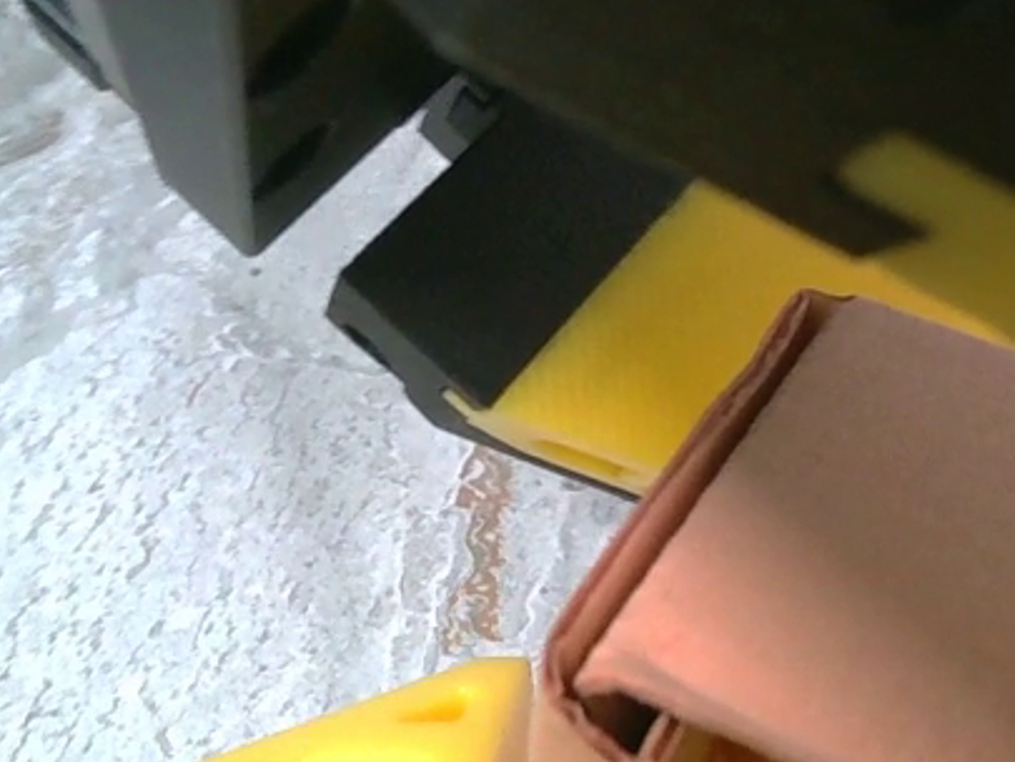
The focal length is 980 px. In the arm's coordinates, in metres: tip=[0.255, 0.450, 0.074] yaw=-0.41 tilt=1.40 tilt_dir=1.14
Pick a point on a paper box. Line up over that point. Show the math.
Paper box: pixel (1011, 550)
Going straight down, the gripper lands: below the image
Offset right in the image: about 0.026 m
Offset up in the image: about -0.009 m (as if seen from straight overhead; perspective puts the point's pixel above the landing spot)
Image right, in the arm's axes = (cos(yaw), sin(yaw)) = (cos(-0.41), sin(-0.41)) = (0.917, -0.399)
Image up, in the arm's axes = (-sin(yaw), cos(yaw)) = (0.399, 0.917)
Move = offset right * image right + offset up * image up = 0.026 * (0.917, -0.399) + (-0.009) * (0.399, 0.917) = (0.020, -0.019) m
Goal = tip + move = (0.255, 0.450) + (0.020, -0.019) = (0.275, 0.431) m
Distance to move = sqrt(0.020^2 + (-0.019)^2) = 0.028 m
Lined up before moving (within 0.02 m)? 0.028 >= 0.02, so no
